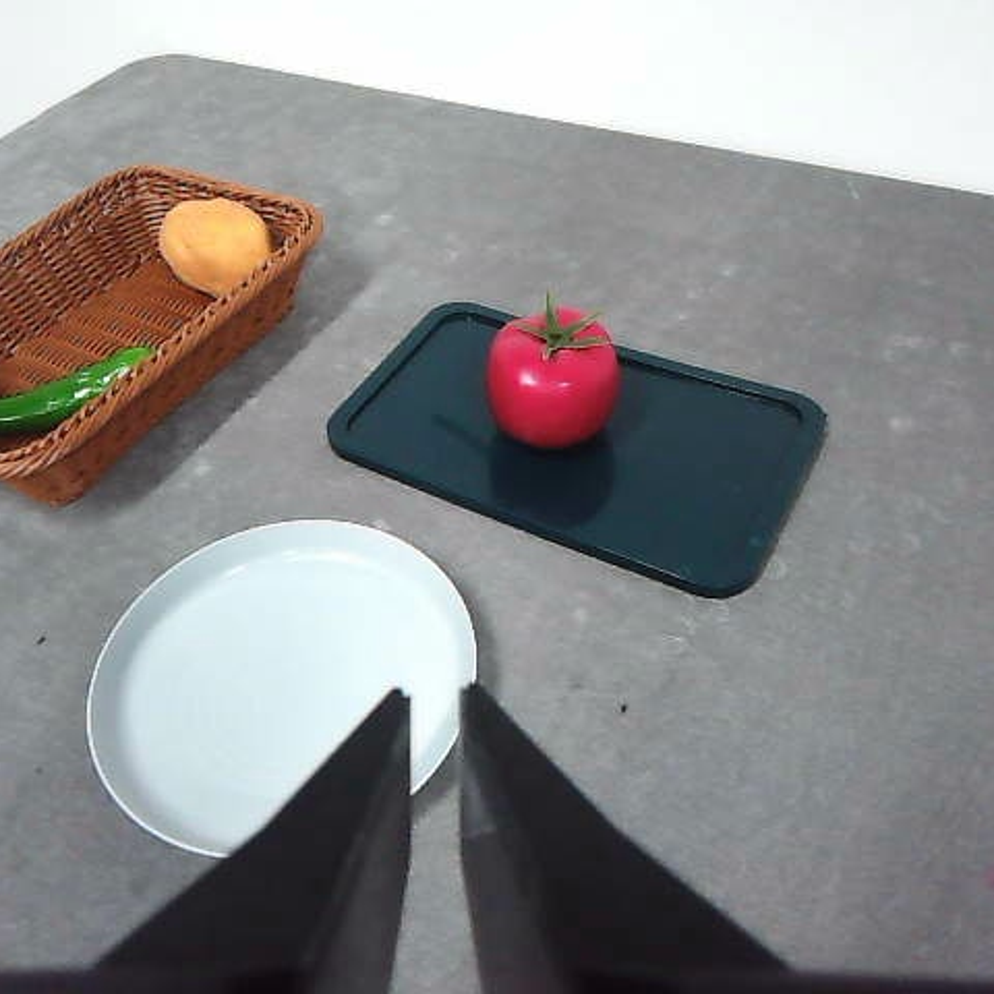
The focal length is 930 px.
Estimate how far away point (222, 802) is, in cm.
41.7
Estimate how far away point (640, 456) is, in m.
0.54
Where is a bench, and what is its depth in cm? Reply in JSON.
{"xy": [912, 705], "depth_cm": 42.6}
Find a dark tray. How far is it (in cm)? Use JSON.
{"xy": [705, 477], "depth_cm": 52.4}
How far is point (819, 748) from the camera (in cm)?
41.6
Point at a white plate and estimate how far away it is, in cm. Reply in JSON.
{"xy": [197, 694], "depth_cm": 45.5}
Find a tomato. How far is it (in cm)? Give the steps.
Location: (553, 379)
Edges: (553, 303), (553, 446)
Size in pixels = 446 − 303 = 143 px
True size ≈ 8.2 cm
Depth = focal length × true size ÷ size in pixels = 930 × 8.2 ÷ 143 = 53.3 cm
